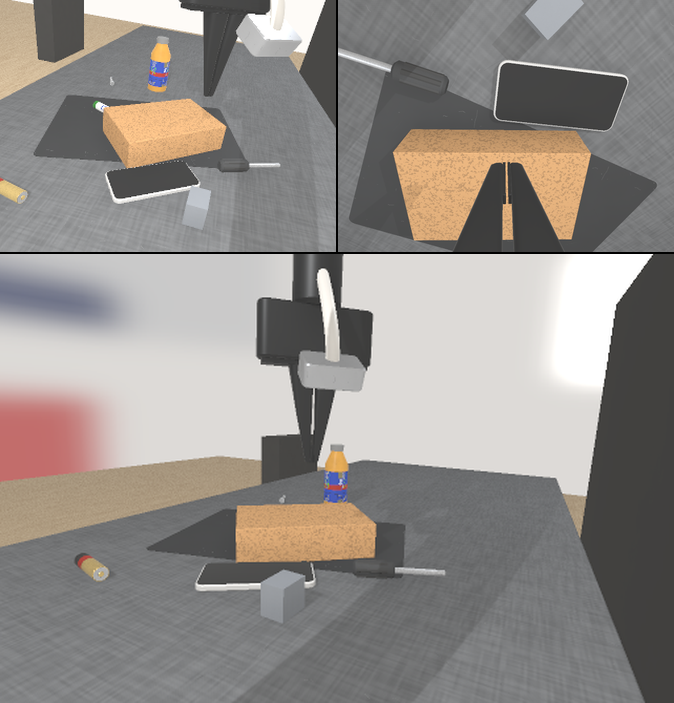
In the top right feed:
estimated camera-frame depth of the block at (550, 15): 181 millimeters.
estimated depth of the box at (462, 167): 226 millimeters.
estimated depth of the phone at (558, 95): 241 millimeters.
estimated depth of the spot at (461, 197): 244 millimeters.
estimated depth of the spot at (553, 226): 267 millimeters.
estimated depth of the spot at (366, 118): 257 millimeters.
